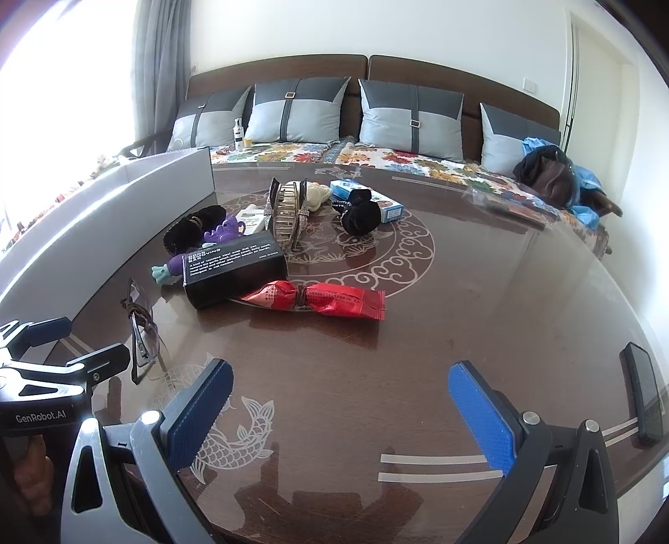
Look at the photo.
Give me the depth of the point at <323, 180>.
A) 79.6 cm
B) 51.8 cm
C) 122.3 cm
B
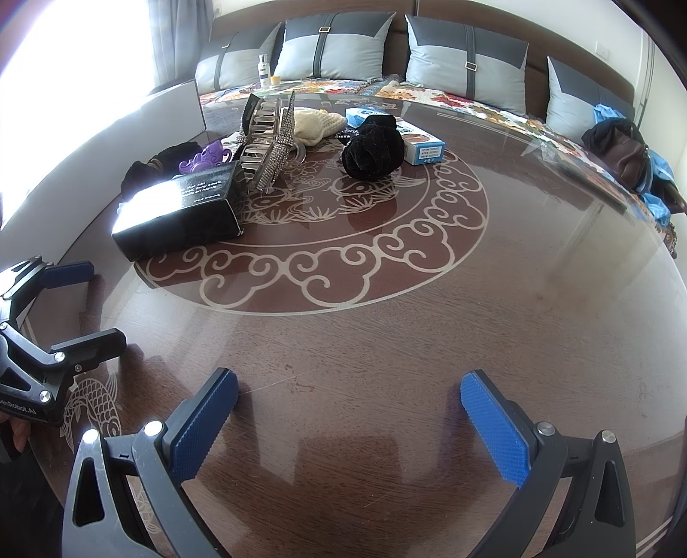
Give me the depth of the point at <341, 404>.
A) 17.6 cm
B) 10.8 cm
B
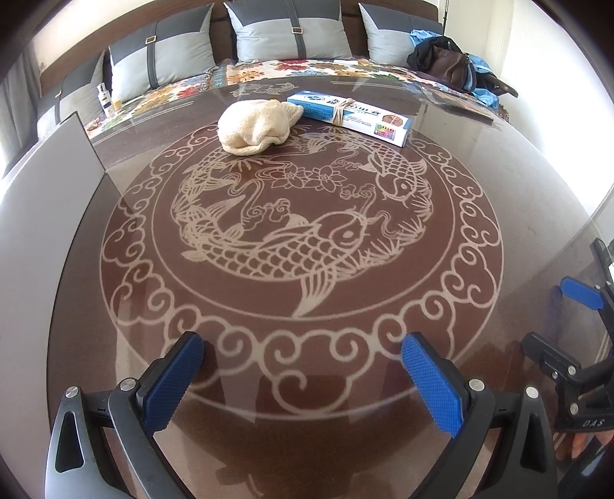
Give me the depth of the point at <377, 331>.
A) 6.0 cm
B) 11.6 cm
B
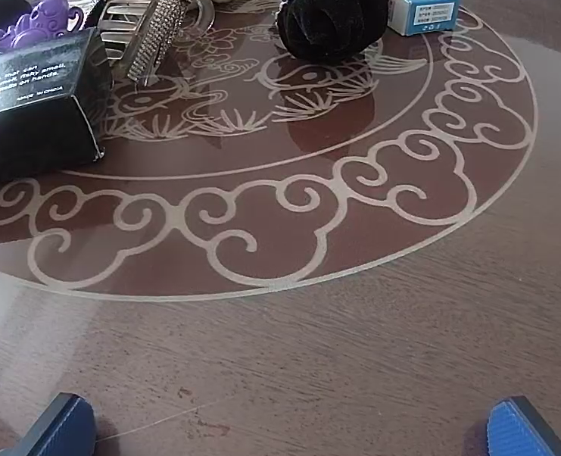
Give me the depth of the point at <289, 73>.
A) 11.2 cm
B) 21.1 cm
B
